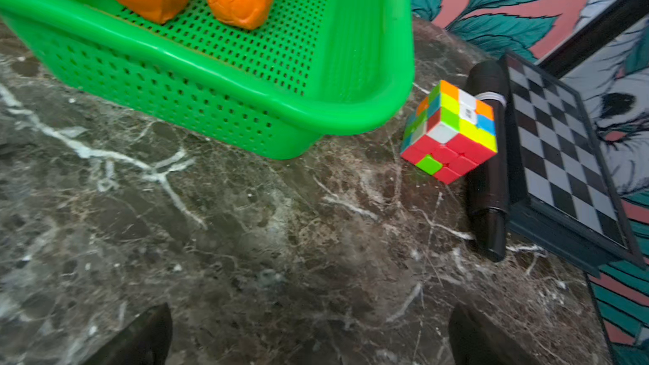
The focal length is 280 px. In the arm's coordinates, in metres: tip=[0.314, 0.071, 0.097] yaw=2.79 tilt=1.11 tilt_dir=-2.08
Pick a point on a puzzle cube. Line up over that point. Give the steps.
Puzzle cube: pixel (449, 132)
Going straight down, the gripper lands at: (262, 340)
Offset right in the picture ≈ 0.131 m
Offset up in the picture ≈ 0.139 m
Picture right, in the arm's axes = (cos(yaw), sin(yaw)) = (cos(2.79), sin(2.79)) = (-0.939, 0.344)
Picture up, in the arm's axes = (-sin(yaw), cos(yaw)) = (-0.344, -0.939)
Move = offset right * picture right + offset up * picture up = 0.131 * (-0.939, 0.344) + 0.139 * (-0.344, -0.939) = (-0.171, -0.085) m
Target = tip + move = (0.314, 0.071) + (-0.171, -0.085) = (0.143, -0.014) m
Length of the move = sqrt((-0.171)^2 + (-0.085)^2) = 0.191 m
Lined up already (within 0.02 m)? 0.191 >= 0.02, so no
